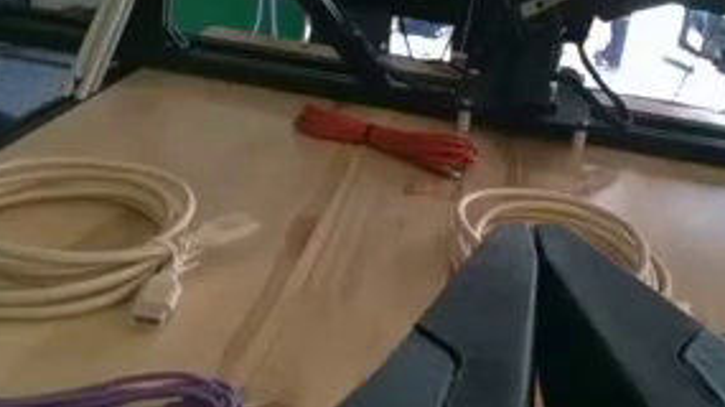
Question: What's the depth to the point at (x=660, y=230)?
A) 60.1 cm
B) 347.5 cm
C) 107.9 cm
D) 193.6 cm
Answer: A

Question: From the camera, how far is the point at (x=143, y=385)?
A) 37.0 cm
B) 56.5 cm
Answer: A

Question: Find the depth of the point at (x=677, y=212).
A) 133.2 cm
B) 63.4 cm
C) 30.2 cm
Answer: B

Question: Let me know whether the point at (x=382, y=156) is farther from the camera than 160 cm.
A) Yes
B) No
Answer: B

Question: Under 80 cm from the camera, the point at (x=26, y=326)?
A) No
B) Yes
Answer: B

